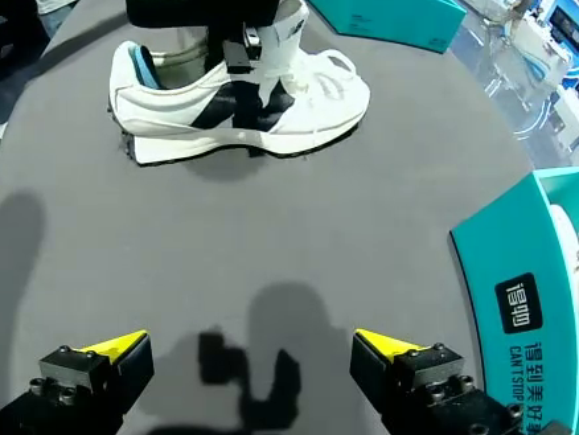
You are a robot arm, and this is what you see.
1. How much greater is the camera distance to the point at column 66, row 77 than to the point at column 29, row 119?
Something like 46 mm.
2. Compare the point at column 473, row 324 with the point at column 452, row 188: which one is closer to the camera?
The point at column 473, row 324, it seems.
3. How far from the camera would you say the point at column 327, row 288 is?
The point at column 327, row 288 sits about 252 mm away.
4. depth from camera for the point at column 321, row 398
I'd estimate 208 mm.
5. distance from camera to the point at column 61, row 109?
The point at column 61, row 109 sits about 294 mm away.
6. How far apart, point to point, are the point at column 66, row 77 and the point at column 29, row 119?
103 mm or so.
